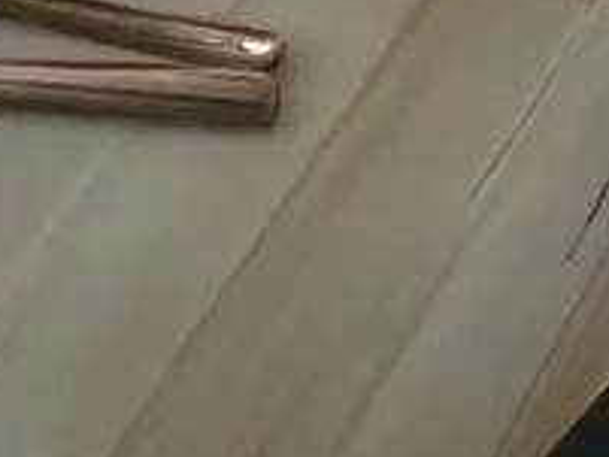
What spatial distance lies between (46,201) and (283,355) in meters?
0.071

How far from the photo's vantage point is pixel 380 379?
0.241m

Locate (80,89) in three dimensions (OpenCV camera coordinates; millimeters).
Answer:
(-54, -35, 270)

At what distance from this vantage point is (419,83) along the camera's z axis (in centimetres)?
25.1

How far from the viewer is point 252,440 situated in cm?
24.6

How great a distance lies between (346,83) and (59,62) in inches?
2.87

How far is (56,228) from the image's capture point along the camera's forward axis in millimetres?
266

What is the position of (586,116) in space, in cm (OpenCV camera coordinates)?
(7.0, -2.9, 24.0)

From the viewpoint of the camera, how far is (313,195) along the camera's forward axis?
25.3cm

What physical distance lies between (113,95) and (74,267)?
0.145 feet

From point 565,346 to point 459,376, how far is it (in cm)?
2.7

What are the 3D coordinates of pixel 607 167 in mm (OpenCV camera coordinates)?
(75, -15, 236)

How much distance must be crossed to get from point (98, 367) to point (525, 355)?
103 mm

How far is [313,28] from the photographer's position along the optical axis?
261 millimetres

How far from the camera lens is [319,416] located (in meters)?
0.243

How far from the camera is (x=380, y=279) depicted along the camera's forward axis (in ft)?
0.804

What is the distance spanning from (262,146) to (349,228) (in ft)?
0.101

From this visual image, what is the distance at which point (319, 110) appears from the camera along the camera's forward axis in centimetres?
25.6
